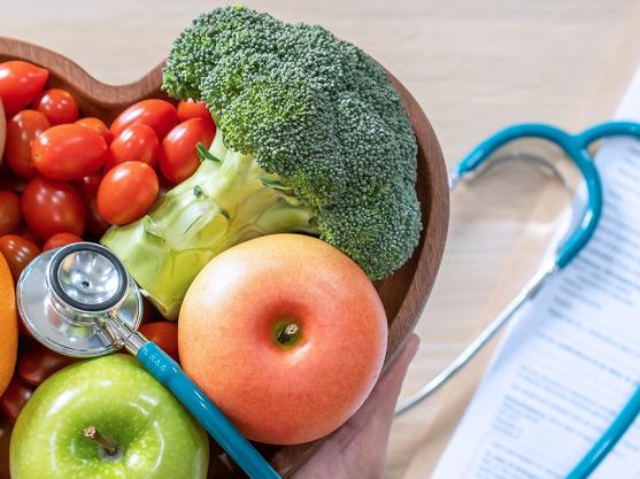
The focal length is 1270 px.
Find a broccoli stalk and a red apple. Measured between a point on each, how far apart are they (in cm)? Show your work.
Broccoli stalk: at (202, 223), depth ~ 49.2 cm
Red apple: at (284, 337), depth ~ 47.7 cm
Difference in the image plane ~ 5.4 cm
Depth difference = 49.2 - 47.7 = 1.5 cm
Straight-line distance = sqrt(difference in the image plane**2 + depth difference**2) = sqrt(5.4**2 + 1.5**2) = 5.6 cm
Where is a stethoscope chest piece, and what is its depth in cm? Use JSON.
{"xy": [78, 300], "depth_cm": 46.5}
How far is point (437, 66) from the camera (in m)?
0.622
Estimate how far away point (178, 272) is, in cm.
50.0
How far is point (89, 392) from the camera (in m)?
0.464
